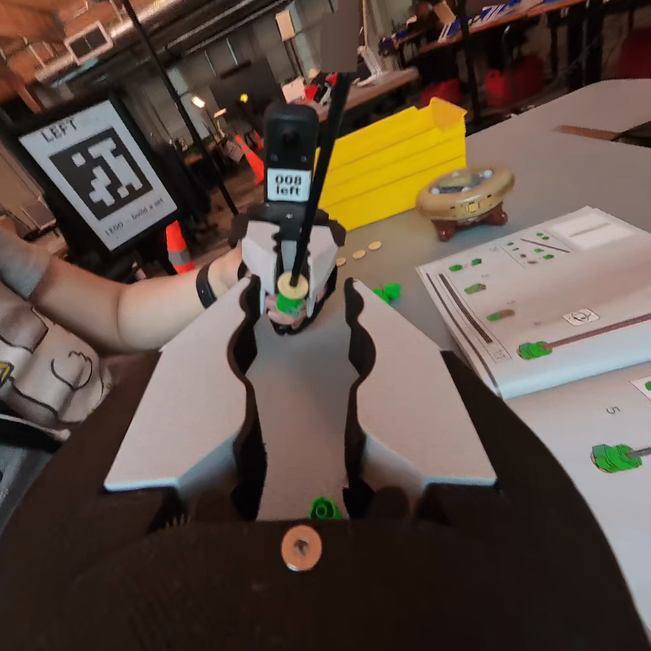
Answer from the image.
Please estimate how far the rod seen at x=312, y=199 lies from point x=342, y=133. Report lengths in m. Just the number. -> 1.706
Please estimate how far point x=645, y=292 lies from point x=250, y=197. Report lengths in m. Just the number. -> 4.897
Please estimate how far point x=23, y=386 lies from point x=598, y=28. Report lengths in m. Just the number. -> 3.449
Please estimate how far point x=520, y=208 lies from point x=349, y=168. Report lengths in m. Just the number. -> 0.220
